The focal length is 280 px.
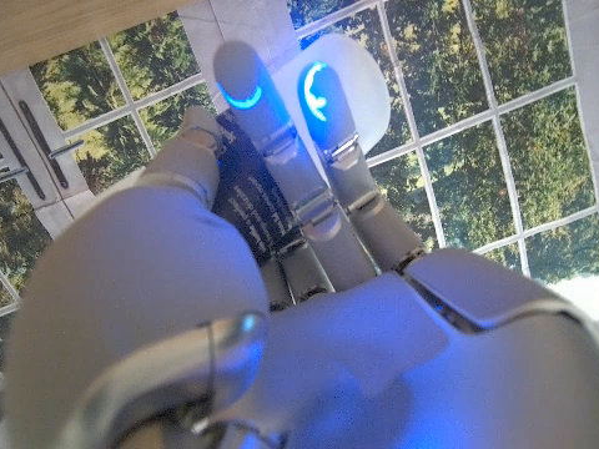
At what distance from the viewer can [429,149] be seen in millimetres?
447

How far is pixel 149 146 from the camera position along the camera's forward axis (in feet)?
1.446

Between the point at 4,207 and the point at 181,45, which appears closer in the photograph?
the point at 181,45

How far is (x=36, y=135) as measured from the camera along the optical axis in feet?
1.435

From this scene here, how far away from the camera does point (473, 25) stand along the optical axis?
0.415 metres

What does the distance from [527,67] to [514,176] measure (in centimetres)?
15.3

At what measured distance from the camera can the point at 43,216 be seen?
0.465 m

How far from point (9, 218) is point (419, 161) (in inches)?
26.26

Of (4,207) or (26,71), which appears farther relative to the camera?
(4,207)

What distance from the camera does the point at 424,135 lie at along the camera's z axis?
0.444 m

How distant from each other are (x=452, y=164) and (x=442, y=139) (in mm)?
41

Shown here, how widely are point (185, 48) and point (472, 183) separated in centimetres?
48.5

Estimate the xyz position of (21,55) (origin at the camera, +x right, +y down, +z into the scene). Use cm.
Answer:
(-36.7, -20.5, 38.8)

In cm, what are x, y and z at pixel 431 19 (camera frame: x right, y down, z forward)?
(19.6, -27.9, 41.3)

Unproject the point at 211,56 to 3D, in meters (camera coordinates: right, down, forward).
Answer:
(-0.128, -0.225, 0.418)

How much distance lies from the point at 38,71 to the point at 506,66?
0.696 metres

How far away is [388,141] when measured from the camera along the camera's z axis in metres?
0.444

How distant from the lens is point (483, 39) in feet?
1.374

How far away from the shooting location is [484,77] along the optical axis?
16.91 inches

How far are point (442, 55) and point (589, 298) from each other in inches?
19.25

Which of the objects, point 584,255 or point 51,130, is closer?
point 51,130
